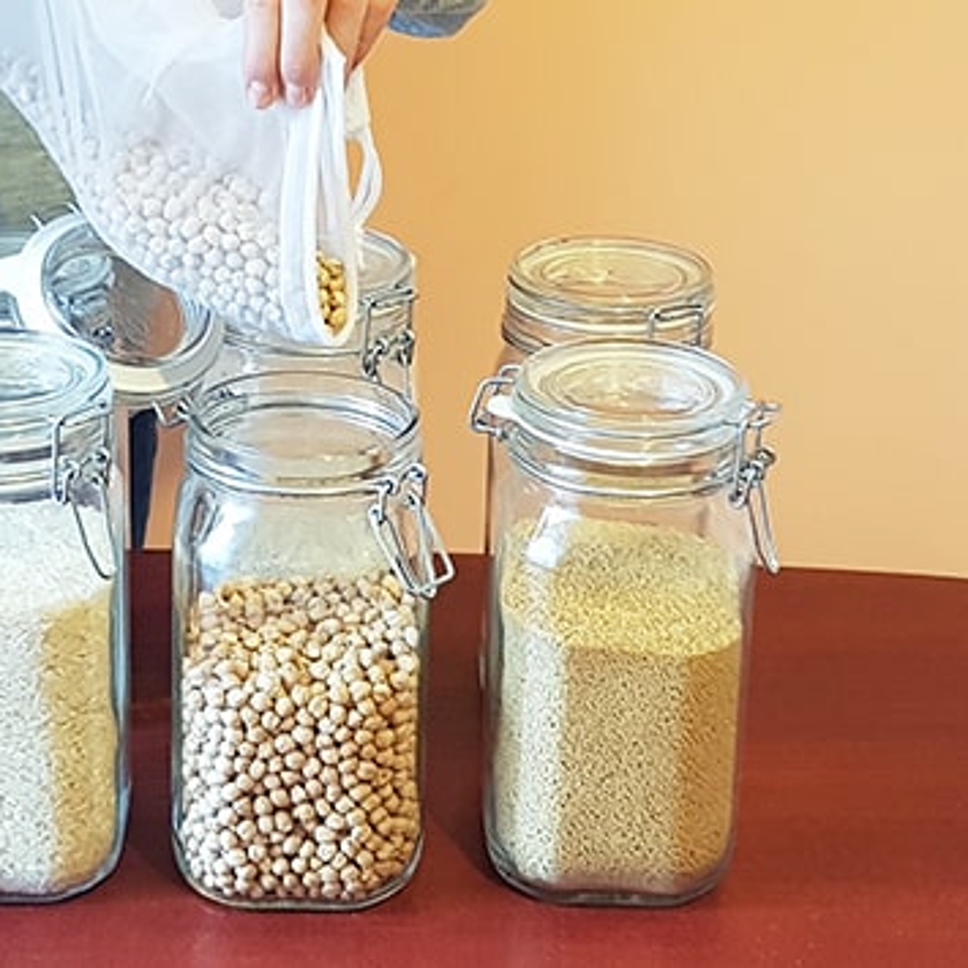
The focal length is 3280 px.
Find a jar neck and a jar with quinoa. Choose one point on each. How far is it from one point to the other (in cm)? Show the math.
Jar neck: pixel (4, 464), depth ≈ 127.8 cm
Jar with quinoa: pixel (620, 620), depth ≈ 127.4 cm
Offset in the image plane ≈ 24.7 cm
Depth offset = 127.8 − 127.4 = 0.4 cm
Straight-line distance = √(offset in the image plane² + depth offset²) = √(24.7² + 0.4²) = 24.7 cm
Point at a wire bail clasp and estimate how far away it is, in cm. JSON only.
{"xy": [753, 478], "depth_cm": 128.9}
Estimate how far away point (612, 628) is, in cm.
127.2
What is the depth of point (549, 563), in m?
1.292
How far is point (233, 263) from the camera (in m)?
1.307
